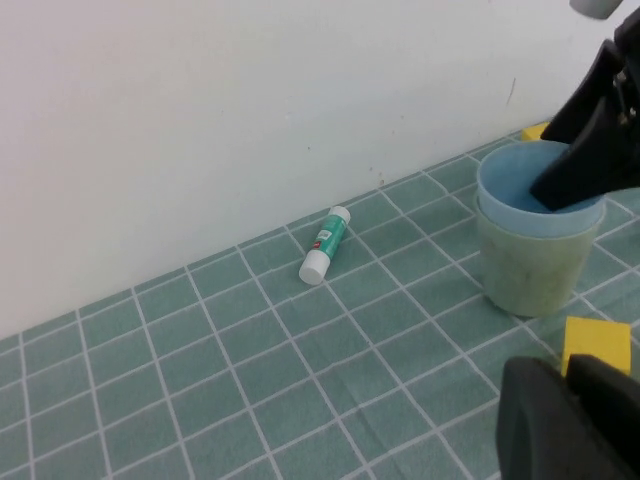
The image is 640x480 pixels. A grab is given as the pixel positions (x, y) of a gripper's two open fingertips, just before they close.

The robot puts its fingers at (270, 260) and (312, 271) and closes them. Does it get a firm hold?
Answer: No

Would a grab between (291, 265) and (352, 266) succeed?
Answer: Yes

